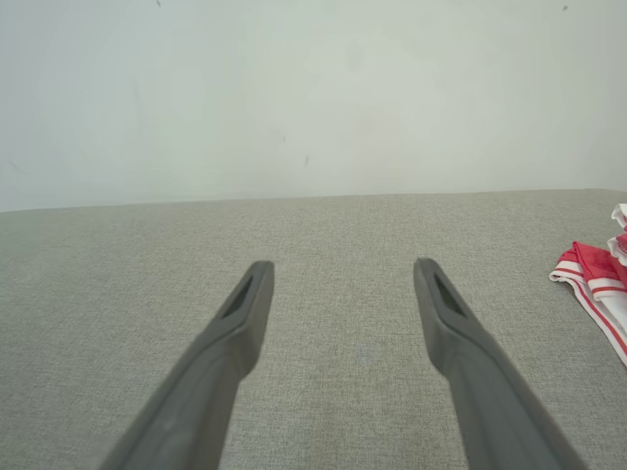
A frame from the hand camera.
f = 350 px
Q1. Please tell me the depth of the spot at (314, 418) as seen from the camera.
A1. 194 mm

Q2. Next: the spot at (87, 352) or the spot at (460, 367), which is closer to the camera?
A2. the spot at (460, 367)

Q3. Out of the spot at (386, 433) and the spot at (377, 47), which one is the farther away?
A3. the spot at (377, 47)

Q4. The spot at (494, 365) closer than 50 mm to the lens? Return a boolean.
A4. false

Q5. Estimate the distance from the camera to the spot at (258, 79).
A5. 576 mm

